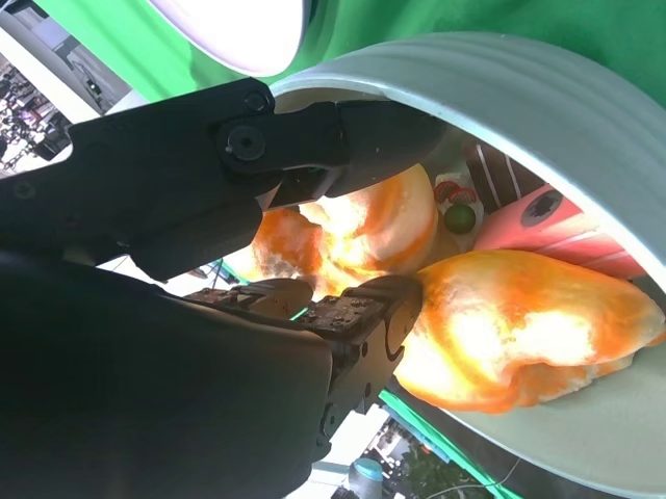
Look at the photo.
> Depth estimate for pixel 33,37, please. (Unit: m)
It's 0.785m away.
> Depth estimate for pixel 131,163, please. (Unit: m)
It's 0.070m away.
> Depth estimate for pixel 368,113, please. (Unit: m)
It's 0.090m away.
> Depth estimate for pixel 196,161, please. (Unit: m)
It's 0.074m away.
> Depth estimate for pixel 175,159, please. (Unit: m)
It's 0.073m away.
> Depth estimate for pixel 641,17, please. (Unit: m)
It's 0.105m away.
